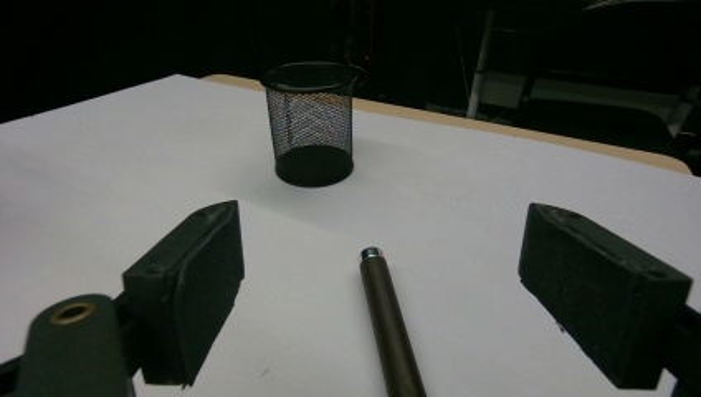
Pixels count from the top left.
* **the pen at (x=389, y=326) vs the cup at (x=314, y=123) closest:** pen
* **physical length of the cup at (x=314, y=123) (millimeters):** 127
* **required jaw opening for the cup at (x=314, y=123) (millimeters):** 75
